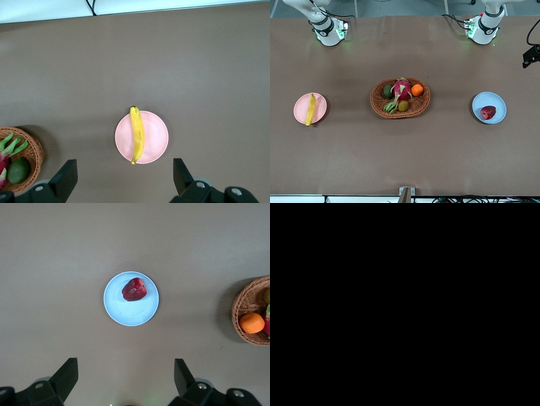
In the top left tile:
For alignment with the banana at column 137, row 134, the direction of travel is right.
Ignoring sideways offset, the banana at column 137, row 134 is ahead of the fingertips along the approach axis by 0.40 m.
